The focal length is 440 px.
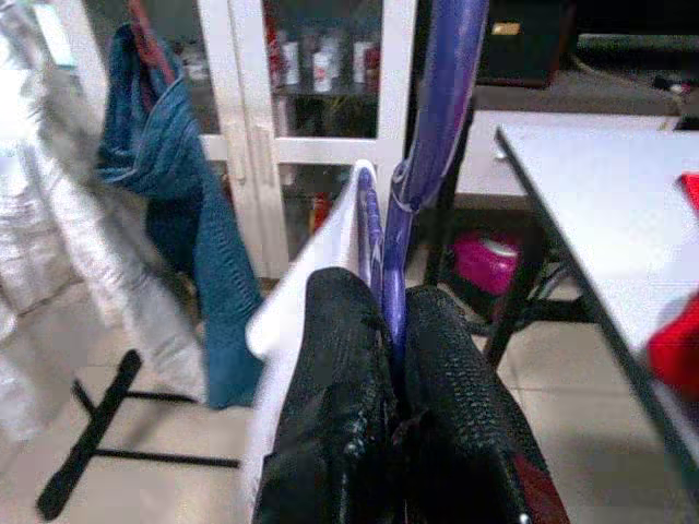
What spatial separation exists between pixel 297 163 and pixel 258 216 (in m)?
0.201

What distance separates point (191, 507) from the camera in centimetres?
84.6

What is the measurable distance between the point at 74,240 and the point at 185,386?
0.247m

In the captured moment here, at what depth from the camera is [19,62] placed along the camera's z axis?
42.1 centimetres

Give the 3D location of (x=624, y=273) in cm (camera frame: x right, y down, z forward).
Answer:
(19.6, 1.2, 31.8)

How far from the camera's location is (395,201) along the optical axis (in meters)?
0.075

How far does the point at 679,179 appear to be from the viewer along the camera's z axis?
0.425 m

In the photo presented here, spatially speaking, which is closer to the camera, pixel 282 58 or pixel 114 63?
pixel 114 63

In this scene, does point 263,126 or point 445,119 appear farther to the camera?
point 263,126

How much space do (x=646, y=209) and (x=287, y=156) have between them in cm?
81.8

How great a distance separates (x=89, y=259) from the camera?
453mm

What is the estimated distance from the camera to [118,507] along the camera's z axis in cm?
84.3

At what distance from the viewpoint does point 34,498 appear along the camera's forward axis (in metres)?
0.853

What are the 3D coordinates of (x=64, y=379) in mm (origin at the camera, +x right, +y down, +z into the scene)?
(-472, 201, 720)

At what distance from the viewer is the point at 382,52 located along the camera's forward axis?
0.905m

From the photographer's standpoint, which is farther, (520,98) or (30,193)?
(520,98)

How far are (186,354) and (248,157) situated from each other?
0.630m
